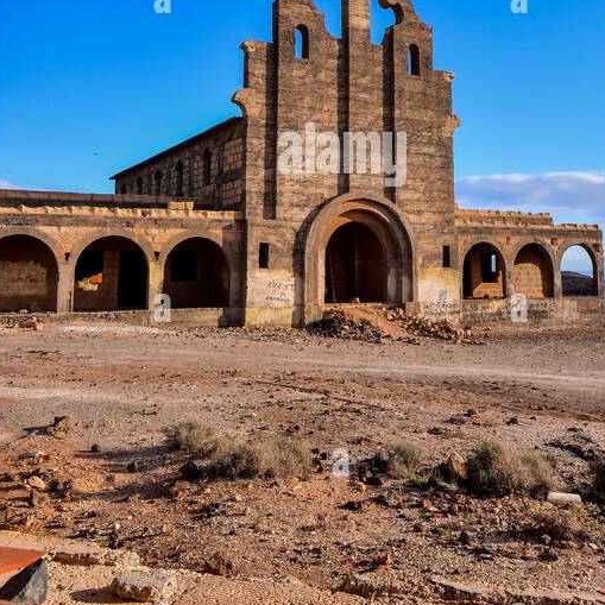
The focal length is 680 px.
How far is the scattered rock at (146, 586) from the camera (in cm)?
255.1
